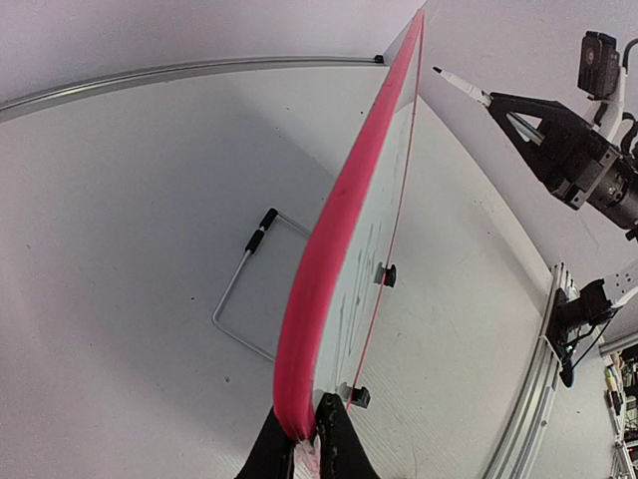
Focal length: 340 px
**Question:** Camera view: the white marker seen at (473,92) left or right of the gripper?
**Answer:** I'd say right.

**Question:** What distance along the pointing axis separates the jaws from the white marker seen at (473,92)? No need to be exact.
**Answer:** Around 20 cm forward.

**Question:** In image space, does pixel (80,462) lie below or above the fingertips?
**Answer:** In the photo, pixel (80,462) is below the fingertips.

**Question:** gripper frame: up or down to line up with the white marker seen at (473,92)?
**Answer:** Shift up.

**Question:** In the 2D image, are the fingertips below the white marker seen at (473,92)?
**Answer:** Yes.

